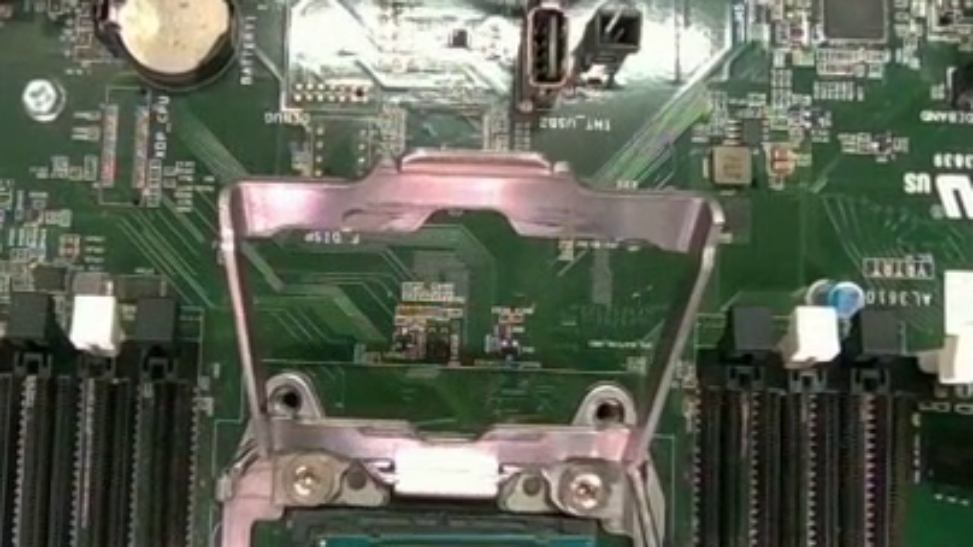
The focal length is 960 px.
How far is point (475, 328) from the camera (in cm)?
16.8
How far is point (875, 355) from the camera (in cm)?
15.1
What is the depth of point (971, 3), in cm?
17.3
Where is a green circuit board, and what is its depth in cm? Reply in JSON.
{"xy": [783, 90], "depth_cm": 17.2}
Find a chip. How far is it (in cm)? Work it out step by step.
Position in the image: (853, 3)
Edges: (822, 8), (887, 8)
Size in pixels = 887 - 822 = 65 px
True size ≈ 1.2 cm
Depth = focal length * true size / size in pixels = 960 * 1.2 / 65 = 17.7 cm
